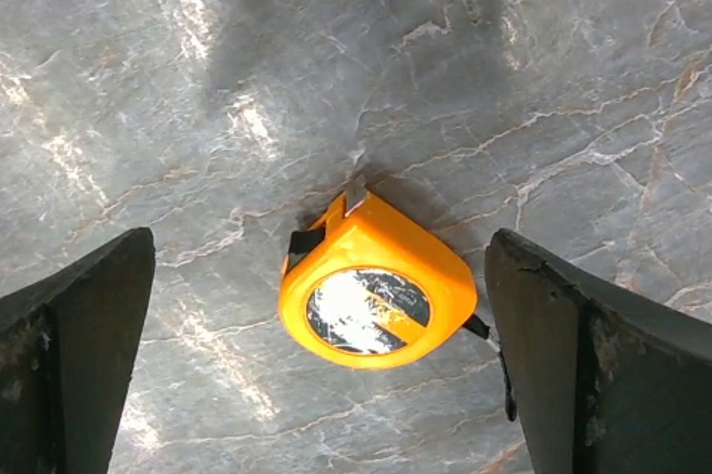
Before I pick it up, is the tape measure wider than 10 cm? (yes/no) No.
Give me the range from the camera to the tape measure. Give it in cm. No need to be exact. Approx. 19 cm.
